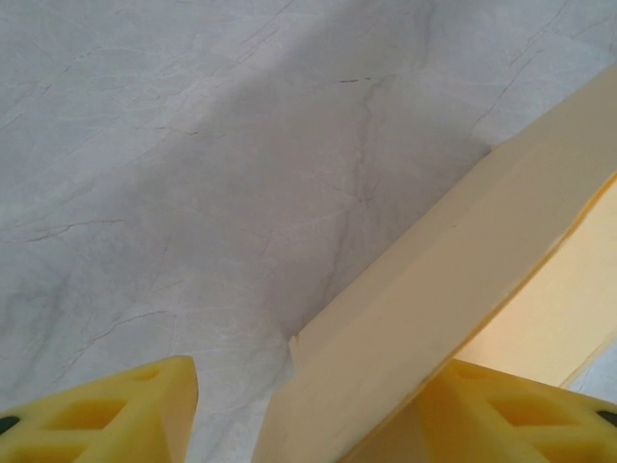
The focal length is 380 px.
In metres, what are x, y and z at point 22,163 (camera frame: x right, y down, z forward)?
(-0.155, -0.038, 0.206)

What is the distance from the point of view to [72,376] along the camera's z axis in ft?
0.637

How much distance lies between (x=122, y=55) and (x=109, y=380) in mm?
200

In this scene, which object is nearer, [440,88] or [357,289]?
[357,289]

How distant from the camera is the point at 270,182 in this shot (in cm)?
20.6

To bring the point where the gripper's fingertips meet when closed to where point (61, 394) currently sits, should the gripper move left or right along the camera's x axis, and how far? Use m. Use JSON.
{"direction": "left", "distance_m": 0.046}

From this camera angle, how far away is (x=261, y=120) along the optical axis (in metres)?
0.210

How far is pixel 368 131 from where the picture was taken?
0.690 ft

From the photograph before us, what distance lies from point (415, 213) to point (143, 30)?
18.6 cm

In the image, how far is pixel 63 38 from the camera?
0.705 feet

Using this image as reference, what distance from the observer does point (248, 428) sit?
0.192m

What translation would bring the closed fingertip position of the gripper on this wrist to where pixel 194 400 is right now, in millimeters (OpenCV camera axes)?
(-28, 7, 1)

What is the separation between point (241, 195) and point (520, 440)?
17.1 cm

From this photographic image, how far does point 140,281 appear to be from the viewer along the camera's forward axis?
7.88 inches

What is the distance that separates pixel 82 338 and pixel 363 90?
20.3 cm

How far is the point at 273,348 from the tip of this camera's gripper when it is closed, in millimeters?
108

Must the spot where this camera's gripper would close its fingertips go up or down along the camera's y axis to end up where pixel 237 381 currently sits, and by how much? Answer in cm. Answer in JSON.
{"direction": "down", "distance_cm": 4.2}

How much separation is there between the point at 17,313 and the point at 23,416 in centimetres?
16.9

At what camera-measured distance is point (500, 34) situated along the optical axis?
0.713ft

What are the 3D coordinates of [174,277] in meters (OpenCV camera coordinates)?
(-0.068, 0.024, 0.200)

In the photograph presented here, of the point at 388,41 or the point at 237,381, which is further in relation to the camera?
the point at 388,41

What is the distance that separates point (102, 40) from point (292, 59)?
11.0 centimetres

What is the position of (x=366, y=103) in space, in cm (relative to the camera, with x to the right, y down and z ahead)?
(3.6, -7.2, 21.2)

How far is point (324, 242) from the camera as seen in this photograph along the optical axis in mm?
203

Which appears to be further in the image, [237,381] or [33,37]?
[33,37]
